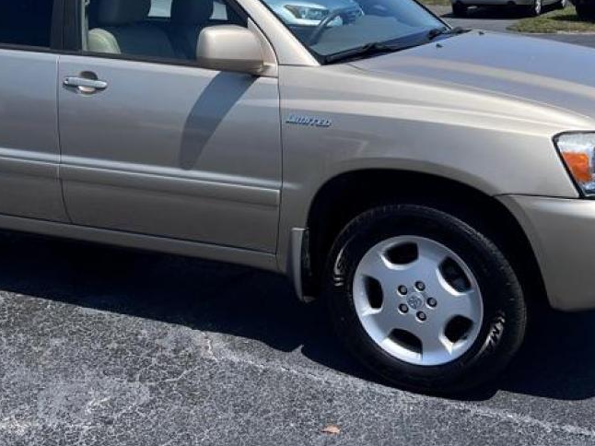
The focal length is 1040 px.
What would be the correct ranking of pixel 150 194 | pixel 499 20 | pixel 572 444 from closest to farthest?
pixel 572 444 < pixel 150 194 < pixel 499 20

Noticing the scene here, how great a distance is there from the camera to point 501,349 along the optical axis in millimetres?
4008

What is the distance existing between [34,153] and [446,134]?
78.2 inches

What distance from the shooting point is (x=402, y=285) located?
412cm

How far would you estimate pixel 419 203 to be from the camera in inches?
159

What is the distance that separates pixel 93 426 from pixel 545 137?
6.49 ft

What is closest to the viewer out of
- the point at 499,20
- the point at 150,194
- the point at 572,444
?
the point at 572,444

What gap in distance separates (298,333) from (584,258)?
1499mm

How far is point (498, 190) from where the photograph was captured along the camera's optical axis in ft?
12.6

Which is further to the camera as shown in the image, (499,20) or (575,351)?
(499,20)

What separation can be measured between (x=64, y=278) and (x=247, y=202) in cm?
167

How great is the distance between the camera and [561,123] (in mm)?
3798

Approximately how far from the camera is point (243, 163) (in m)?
4.29

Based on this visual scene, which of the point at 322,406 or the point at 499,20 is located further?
the point at 499,20

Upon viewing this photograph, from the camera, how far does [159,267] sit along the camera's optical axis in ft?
18.9

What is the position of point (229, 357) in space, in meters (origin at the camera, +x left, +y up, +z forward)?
(0.30, -0.58, 4.56)

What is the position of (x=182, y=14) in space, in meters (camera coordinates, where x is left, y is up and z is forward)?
(0.50, 0.92, 4.50)

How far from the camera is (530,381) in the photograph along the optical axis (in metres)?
4.36

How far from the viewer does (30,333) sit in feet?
15.8

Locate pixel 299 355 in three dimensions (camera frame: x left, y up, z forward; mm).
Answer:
(-7, -574, 4581)

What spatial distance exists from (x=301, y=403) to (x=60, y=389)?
0.99m

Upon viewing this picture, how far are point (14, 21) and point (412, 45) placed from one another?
1.88 m
